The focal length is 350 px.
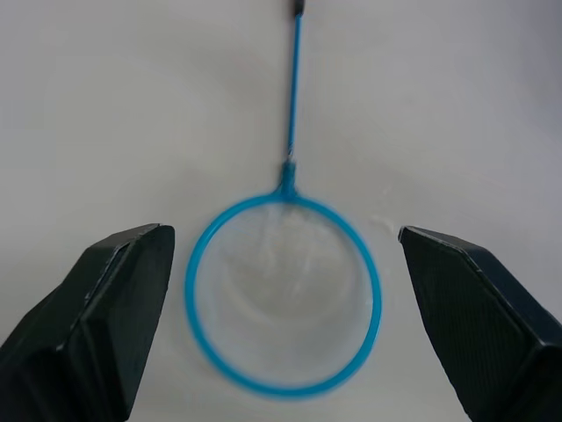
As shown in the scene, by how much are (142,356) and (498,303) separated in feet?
0.241

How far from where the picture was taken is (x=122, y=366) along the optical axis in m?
0.065

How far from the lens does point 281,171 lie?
141mm

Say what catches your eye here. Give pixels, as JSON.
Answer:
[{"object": "net", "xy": [283, 296]}]

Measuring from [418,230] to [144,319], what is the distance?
70 mm

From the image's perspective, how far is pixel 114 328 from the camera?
62 millimetres

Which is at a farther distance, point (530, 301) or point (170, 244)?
point (170, 244)

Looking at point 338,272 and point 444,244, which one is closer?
point 444,244

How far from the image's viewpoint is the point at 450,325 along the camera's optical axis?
7.7cm

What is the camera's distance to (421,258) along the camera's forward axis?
3.39 inches

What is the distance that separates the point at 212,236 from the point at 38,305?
0.076m

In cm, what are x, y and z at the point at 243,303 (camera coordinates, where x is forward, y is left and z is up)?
(13.3, 1.4, -3.5)

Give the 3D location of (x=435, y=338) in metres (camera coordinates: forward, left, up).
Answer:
(0.082, -0.038, -0.030)

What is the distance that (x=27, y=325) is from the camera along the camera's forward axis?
0.186 ft

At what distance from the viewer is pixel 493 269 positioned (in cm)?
6.6

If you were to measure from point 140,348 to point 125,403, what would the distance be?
0.011 meters

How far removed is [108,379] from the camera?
62 millimetres
